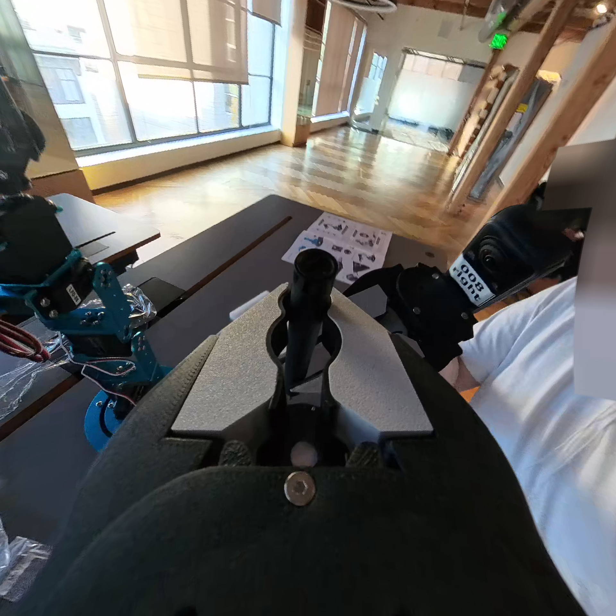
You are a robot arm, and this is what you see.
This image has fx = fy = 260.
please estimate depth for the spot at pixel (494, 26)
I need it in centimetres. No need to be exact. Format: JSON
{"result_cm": 494}
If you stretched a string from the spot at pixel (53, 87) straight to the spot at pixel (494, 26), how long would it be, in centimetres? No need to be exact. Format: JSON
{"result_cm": 728}
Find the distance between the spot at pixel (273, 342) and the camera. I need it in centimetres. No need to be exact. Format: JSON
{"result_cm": 10}
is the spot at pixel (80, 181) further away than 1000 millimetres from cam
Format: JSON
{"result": true}
